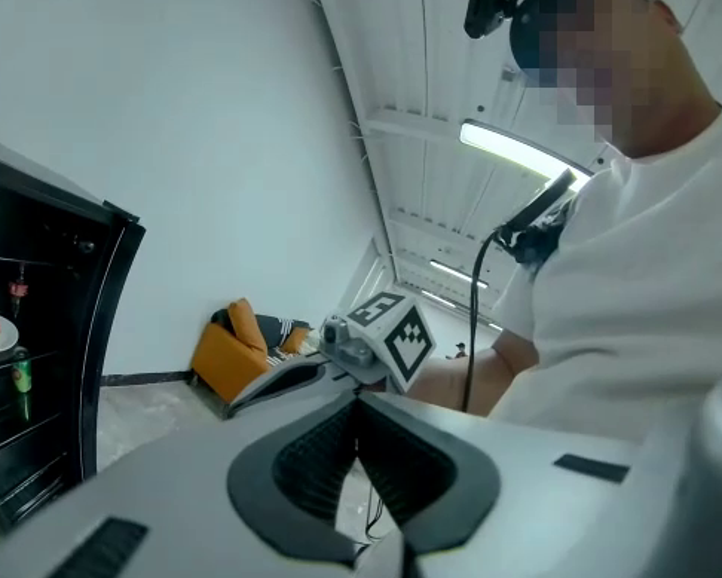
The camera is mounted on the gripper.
1. Which is closer to where the photo was taken from, the surface at x=216, y=107 or the surface at x=262, y=107?
the surface at x=216, y=107
2. Distance of the surface at x=177, y=419 from the lens?
104.7 centimeters from the camera.
3. For this image, determine the depth of the surface at x=156, y=300.
Maybe 104.9 centimeters.
4. For this image, is the surface at x=462, y=317 less than 200 centimeters away from the camera? Return a boolean.
False
